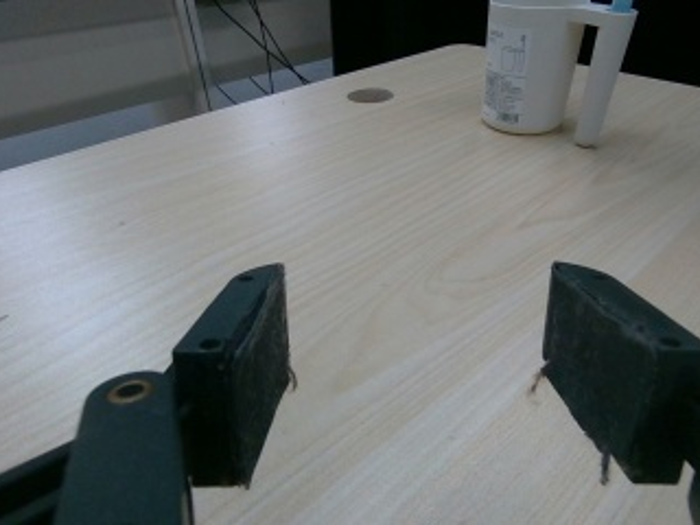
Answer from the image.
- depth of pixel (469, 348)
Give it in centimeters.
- About 20.6 cm.
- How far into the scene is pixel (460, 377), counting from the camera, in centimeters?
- 19.5 cm from the camera.
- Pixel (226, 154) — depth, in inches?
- The depth is 15.2 in.
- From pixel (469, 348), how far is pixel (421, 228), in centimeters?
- approx 9.8 cm
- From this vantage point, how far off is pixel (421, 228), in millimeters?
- Approximately 284 mm.
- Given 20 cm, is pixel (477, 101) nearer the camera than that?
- No.
